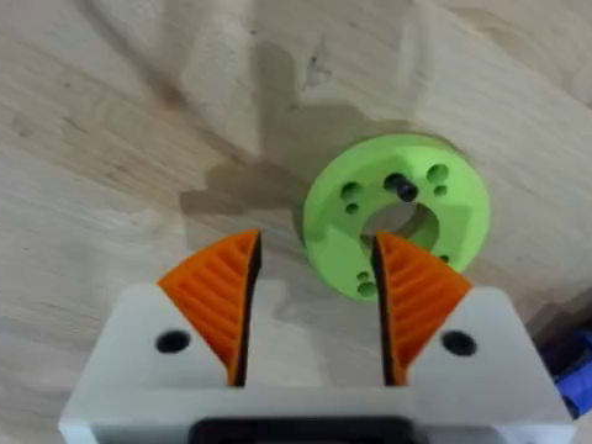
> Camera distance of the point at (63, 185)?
About 0.228 m.
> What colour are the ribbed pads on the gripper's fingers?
Orange with black edges
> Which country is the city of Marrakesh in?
Marrakesh is in Morocco.
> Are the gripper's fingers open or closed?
The fingers are open, with a clear gap between them.
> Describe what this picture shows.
A gripper with two ribbed orange fingers is held open above a wooden surface, near a lime-green ring with several holes in it, with part of a blue object at the right edge.
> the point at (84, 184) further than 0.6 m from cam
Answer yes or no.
No.
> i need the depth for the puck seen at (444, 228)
About 0.219 m.
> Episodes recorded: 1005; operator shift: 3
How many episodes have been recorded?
1005 episodes
